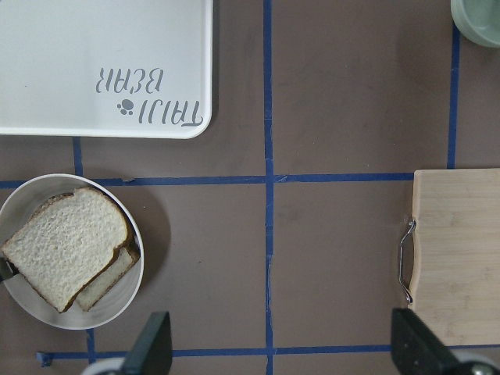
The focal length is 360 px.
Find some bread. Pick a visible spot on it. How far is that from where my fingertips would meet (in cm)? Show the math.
Where the fingertips would meet: pixel (278, 321), depth ≈ 16.0 cm
Bread: pixel (73, 237), depth ≈ 43.7 cm
Ahead = object depth - fingertip depth = 43.7 - 16.0 = 27.7 cm
Right of the fingertips ≈ -23.0 cm
Down from the fingertips ≈ 0.4 cm
Distance = sqrt(ahead^2 + right^2 + down^2) = sqrt(27.7^2 + (-23.0)^2 + 0.4^2) = 36.0 cm
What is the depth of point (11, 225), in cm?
45.5
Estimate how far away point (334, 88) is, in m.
0.46
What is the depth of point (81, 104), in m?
0.45
